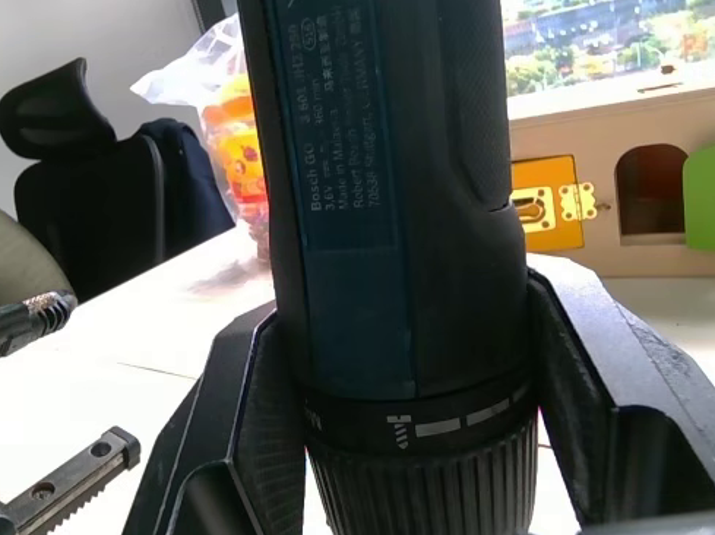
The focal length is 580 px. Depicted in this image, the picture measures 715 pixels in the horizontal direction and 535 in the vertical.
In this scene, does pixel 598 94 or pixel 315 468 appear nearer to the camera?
pixel 315 468

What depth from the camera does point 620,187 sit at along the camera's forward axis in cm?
41.4

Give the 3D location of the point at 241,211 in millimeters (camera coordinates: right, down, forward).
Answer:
(-135, -66, 668)

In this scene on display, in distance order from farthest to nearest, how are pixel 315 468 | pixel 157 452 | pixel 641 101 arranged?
pixel 641 101
pixel 315 468
pixel 157 452

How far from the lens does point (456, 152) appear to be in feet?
0.22

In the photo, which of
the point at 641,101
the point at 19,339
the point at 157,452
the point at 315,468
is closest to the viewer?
the point at 157,452

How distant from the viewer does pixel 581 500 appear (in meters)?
0.07

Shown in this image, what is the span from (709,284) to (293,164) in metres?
0.40

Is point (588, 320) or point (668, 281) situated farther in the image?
point (668, 281)

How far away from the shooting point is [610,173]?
0.40 meters

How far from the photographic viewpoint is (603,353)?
6.4 centimetres

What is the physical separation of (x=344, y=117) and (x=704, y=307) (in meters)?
0.37

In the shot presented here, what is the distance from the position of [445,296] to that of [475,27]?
0.03m

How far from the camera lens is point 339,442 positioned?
8.0 cm

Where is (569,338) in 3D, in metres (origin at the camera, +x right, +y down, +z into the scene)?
(0.025, 0.008, 0.068)

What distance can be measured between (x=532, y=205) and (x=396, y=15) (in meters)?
0.39

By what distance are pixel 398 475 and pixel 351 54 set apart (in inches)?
2.14

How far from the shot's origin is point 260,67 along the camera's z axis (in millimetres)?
70

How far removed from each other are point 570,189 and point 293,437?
14.91 inches

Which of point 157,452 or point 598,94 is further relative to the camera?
point 598,94

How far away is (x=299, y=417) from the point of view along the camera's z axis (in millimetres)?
85

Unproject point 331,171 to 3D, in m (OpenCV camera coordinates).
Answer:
(-0.003, -0.012, 0.070)

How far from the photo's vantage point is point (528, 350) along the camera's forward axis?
79 millimetres
